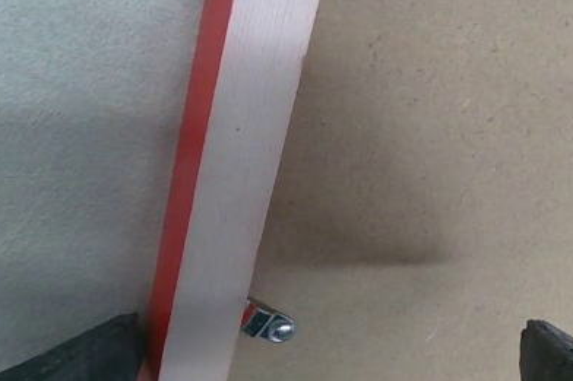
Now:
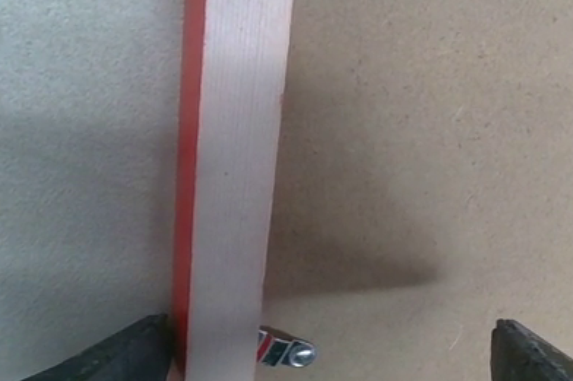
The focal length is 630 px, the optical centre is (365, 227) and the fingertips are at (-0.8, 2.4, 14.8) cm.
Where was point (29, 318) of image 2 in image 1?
out of view
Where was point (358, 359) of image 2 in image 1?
[336, 341]
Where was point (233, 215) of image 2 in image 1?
[238, 173]
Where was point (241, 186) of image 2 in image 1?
[251, 143]
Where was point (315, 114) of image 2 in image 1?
[328, 84]
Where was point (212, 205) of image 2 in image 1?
[219, 160]
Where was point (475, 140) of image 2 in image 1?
[477, 134]
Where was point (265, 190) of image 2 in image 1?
[273, 151]
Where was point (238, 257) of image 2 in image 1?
[238, 216]
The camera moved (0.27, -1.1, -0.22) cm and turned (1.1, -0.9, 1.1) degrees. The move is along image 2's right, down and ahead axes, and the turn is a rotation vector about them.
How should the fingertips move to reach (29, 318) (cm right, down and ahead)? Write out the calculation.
In image 1: out of view, so can't triangulate
Depth by eye: about 13.5 cm
Right of the camera = (x - centre x) * depth / focal length = (29 - 365) * 13.5 / 630 = -7.2 cm
Down from the camera = (y - centre y) * depth / focal length = (318 - 227) * 13.5 / 630 = 1.9 cm
Offset = (right, down, depth) - fingertips = (-7.2, 1.9, 13.5) - (-0.8, 2.4, 14.8) = (-6.4, -0.5, -1.3) cm
Would the fingertips close on that exact spot? no
